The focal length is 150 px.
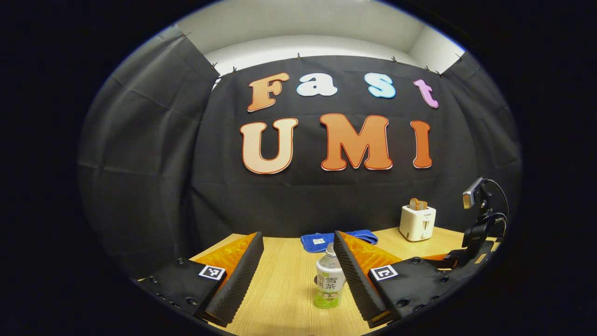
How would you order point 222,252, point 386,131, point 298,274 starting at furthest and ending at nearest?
point 386,131 → point 298,274 → point 222,252

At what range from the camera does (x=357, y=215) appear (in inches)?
25.30

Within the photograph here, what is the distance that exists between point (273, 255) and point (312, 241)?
196 millimetres

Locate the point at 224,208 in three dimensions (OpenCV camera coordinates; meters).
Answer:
(-0.382, 0.226, 0.680)

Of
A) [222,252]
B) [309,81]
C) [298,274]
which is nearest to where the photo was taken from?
[222,252]

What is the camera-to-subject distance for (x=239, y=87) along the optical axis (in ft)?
2.79

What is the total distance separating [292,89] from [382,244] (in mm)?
1021

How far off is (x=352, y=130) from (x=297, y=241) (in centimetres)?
64.8

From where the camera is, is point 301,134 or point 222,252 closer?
point 222,252

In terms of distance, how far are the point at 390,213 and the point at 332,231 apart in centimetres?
31.9

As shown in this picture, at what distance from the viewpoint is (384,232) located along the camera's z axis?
601 millimetres

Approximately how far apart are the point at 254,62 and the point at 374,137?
1202 millimetres

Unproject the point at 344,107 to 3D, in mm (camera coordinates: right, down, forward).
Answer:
(237, -371, 682)

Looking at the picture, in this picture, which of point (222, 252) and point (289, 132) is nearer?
point (222, 252)

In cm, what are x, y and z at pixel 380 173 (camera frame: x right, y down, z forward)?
(39.0, 1.9, 63.1)

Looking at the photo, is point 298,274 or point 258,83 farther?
point 258,83

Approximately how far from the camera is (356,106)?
2.214 ft

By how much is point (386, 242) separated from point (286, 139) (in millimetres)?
709

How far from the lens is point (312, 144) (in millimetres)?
666

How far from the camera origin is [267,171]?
0.67 metres

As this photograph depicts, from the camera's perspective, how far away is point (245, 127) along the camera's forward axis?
0.74 metres

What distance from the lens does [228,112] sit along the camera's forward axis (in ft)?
2.57

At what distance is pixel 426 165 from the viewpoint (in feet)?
1.88
